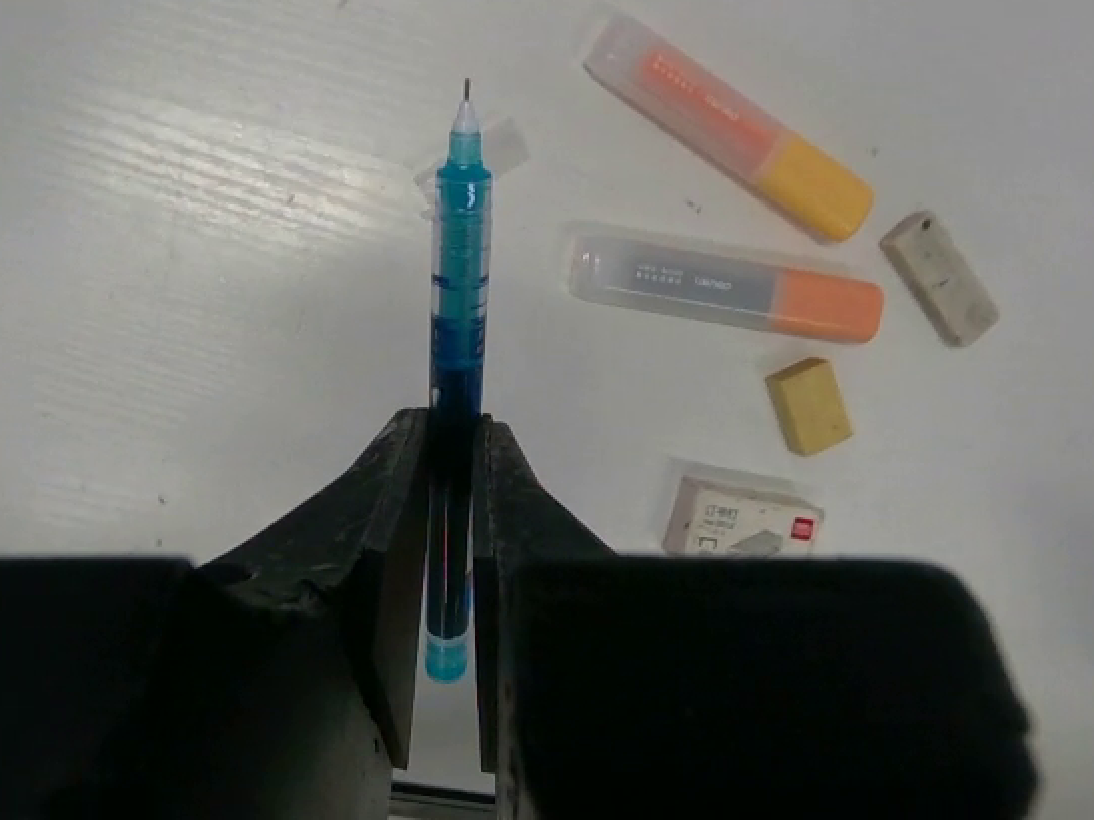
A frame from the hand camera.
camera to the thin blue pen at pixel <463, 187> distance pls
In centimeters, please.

Around 12.0 centimeters.

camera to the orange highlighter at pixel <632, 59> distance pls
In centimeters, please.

Around 27.2 centimeters.

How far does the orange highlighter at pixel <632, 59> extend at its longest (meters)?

It comes to about 0.117 meters.

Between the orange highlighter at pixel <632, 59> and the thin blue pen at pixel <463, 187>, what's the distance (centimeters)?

roughly 17.7 centimeters

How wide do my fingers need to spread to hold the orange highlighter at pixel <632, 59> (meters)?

Probably around 0.023 meters.

